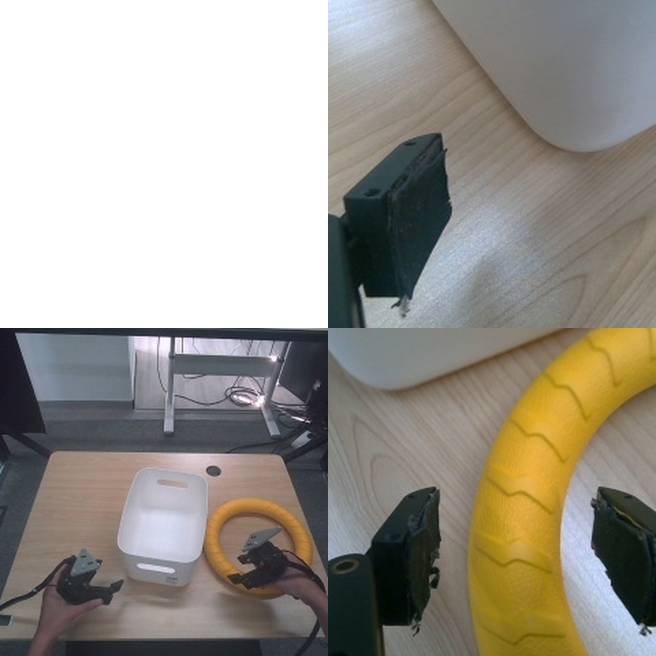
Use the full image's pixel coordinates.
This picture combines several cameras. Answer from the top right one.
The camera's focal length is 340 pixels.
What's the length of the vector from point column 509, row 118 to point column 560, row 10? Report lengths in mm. Around 87 mm, point to point.
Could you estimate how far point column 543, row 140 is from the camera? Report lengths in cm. Estimated at 17.4 cm.
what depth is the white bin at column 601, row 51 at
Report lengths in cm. Close to 10.2 cm.
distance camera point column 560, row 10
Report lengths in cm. I'd say 9.9 cm.
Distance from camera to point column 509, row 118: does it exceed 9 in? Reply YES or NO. NO
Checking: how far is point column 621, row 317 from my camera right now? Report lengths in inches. I'd say 5.2 in.
